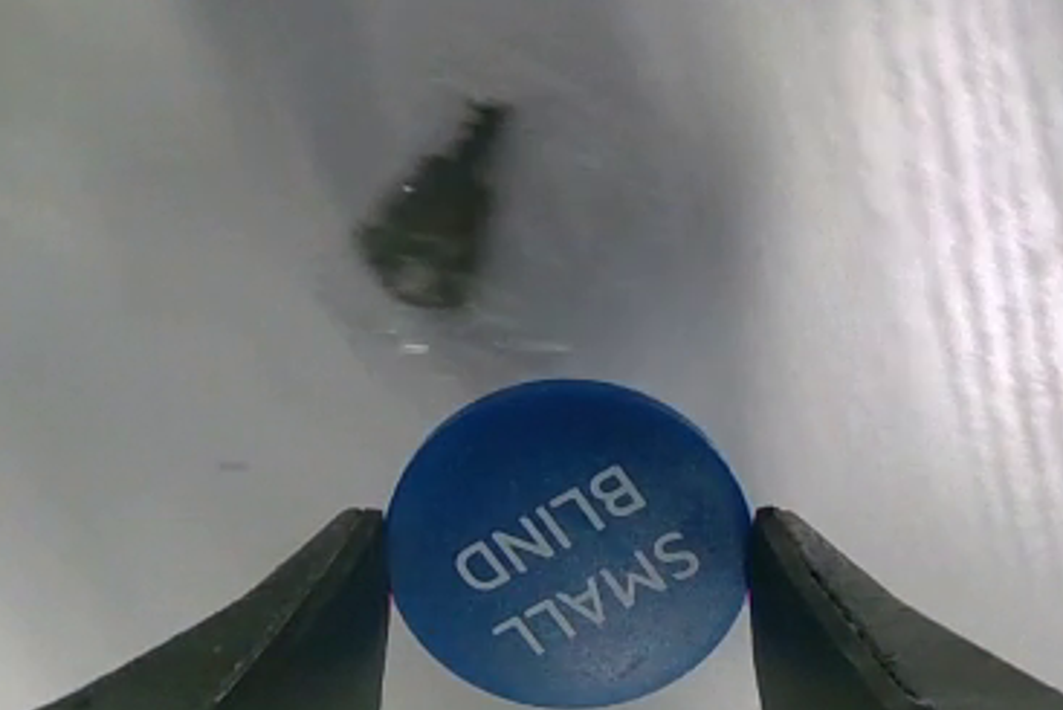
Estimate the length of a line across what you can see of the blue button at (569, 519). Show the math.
Physical size ≈ 4.1 cm
Edges: (569, 381), (569, 705)
Apparent size = 705 − 381 = 324 px
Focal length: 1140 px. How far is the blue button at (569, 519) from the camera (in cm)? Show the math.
Distance = focal length × physical size ÷ apparent size = 1140 × 4.1 ÷ 324 = 14.4 cm
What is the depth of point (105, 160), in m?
0.170
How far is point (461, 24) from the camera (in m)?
0.158
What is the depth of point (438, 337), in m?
0.174
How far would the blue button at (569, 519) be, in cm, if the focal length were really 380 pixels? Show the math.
Distance = focal length × physical size ÷ apparent size = 380 × 4.1 ÷ 324 = 4.8 cm
